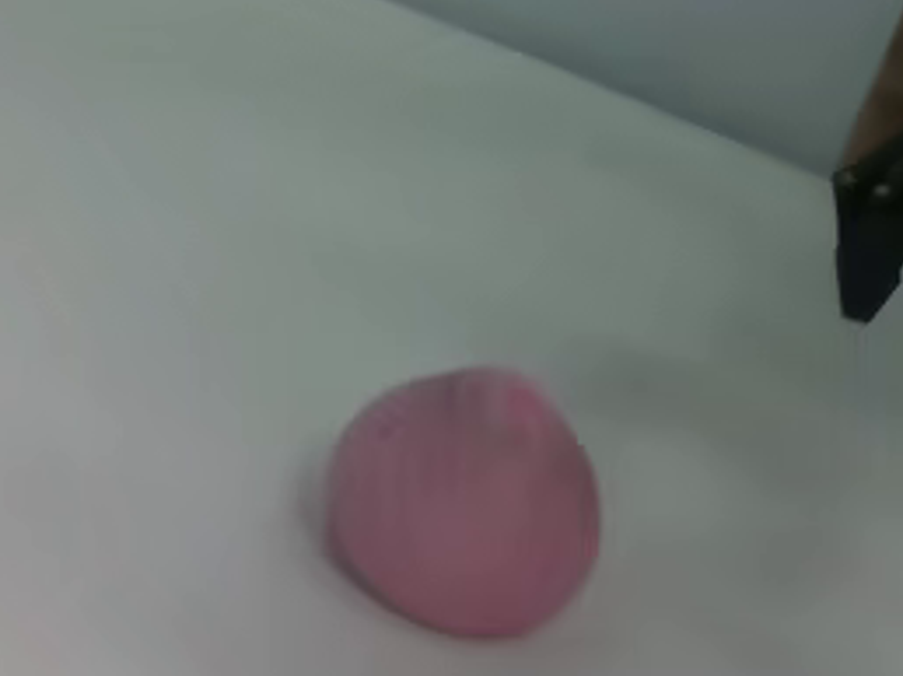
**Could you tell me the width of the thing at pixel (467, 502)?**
About 0.063 meters.

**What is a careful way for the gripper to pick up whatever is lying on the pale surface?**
Close the jaws slowly around its opposite edges and squeeze gently, since it may be soft.

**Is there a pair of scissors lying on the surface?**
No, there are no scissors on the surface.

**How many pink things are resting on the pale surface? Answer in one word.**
One

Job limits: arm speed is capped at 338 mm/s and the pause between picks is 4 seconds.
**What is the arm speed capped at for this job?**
338 mm/s

